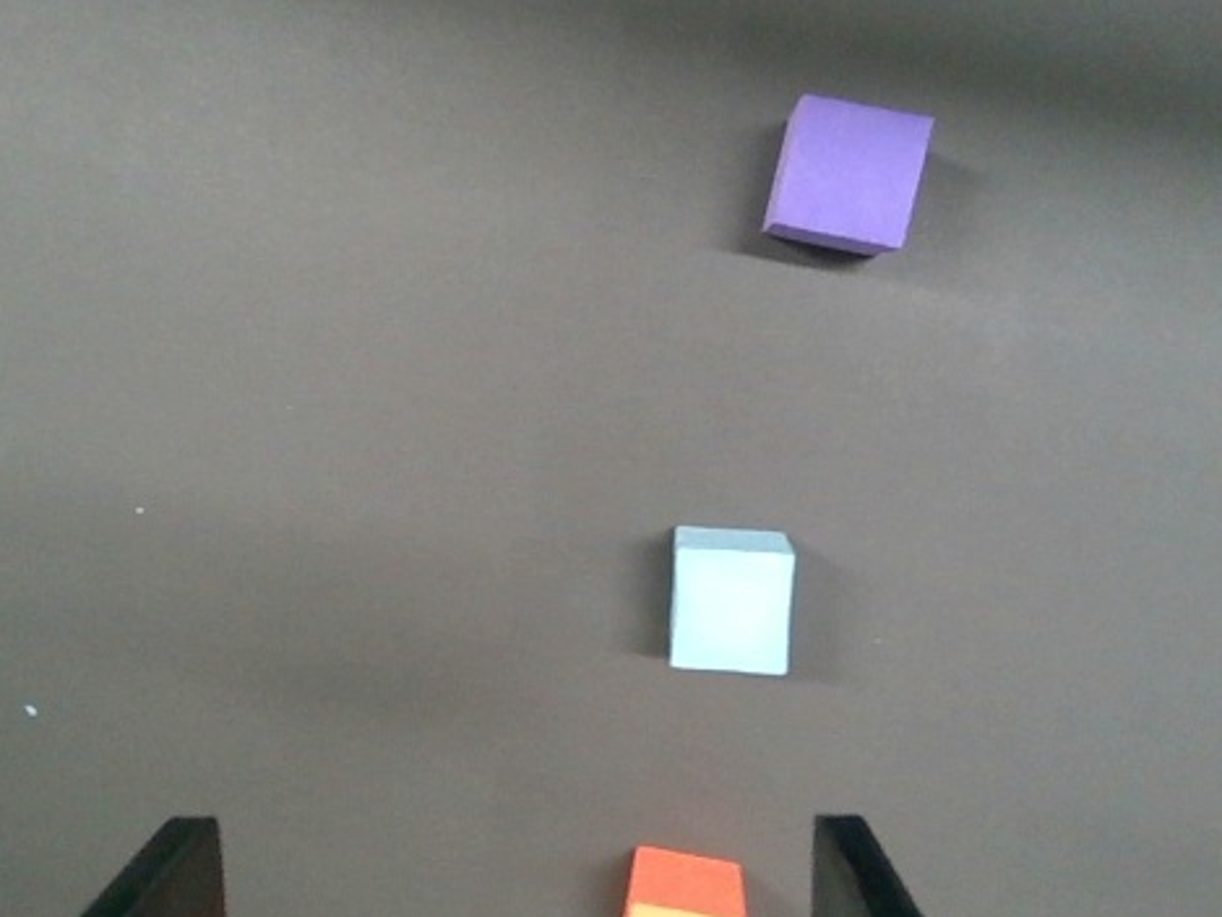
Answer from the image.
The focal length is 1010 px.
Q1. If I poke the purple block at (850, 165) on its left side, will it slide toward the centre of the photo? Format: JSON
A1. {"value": "no"}

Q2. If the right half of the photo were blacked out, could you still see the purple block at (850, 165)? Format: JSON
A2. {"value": "no"}

